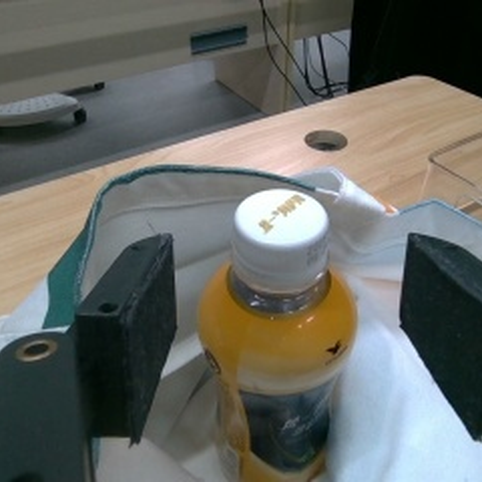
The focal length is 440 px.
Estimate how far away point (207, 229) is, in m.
0.205
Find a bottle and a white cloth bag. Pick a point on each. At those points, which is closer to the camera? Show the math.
Bottle: at (276, 308), depth ~ 14.0 cm
White cloth bag: at (400, 438), depth ~ 20.6 cm
Comparison: 14.0 < 20.6
Answer: bottle
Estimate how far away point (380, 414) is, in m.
0.206
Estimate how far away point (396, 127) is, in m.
0.525
